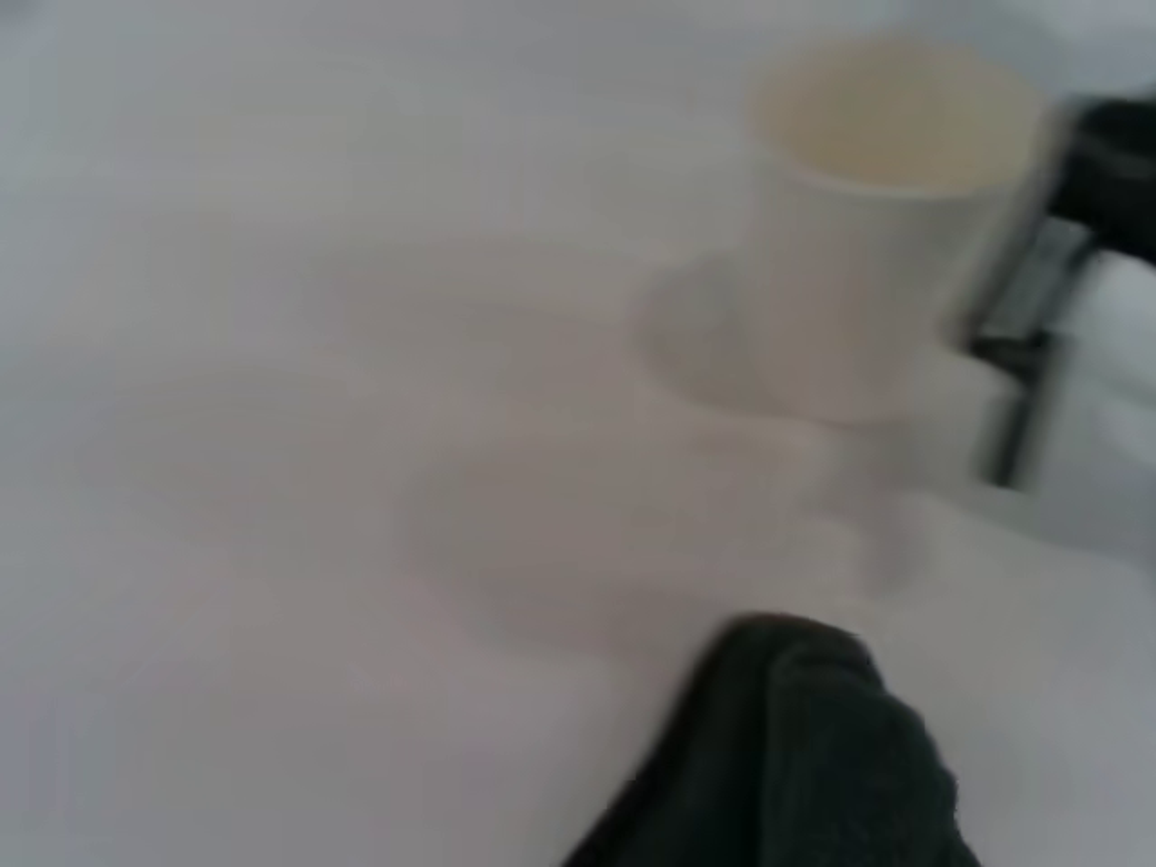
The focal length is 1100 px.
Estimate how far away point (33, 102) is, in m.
0.38
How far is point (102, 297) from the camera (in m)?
0.32
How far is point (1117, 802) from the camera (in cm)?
22.9
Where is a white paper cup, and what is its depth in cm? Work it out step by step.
Location: (900, 143)
Edge pixels: (758, 368), (949, 46)
Size in pixels = sqrt((949 - 758)**2 + (368 - 46)**2) = 374 px
Actual size ~ 9.0 cm
Distance = focal length * actual size / size in pixels = 1100 * 9.0 / 374 = 26.5 cm
